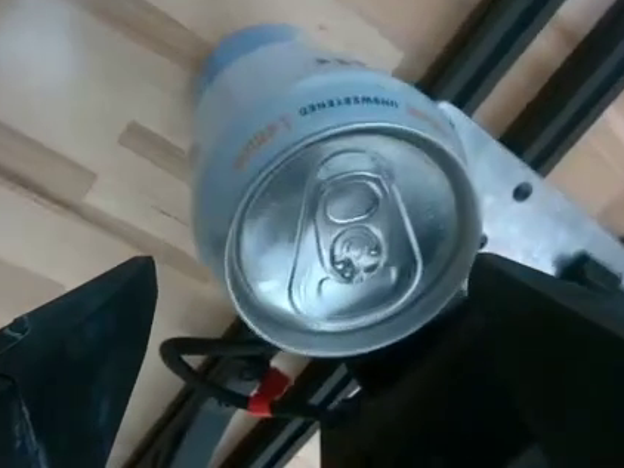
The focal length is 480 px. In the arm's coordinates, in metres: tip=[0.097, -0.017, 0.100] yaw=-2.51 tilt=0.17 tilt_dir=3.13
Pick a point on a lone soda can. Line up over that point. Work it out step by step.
Lone soda can: at (327, 231)
Where the gripper would land: (270, 126)
Gap right in the image ≈ -0.001 m
Gap up in the image ≈ 0.013 m, ignoring height (the point only appears below the landing spot because of the viewpoint)
Image right, in the arm's axes = (cos(yaw), sin(yaw)) = (cos(-2.51), sin(-2.51)) = (-0.807, -0.590)
Image up, in the arm's axes = (-sin(yaw), cos(yaw)) = (0.590, -0.807)
Move = gap right × image right + gap up × image up = -0.001 × (-0.807, -0.590) + 0.013 × (0.590, -0.807) = (0.008, -0.010) m
Target = tip + move = (0.097, -0.017) + (0.008, -0.010) = (0.105, -0.027) m
Length of the move = √(0.008² + (-0.010)²) = 0.013 m
Already lined up (within 0.02 m)? 0.013 < 0.02, so yes
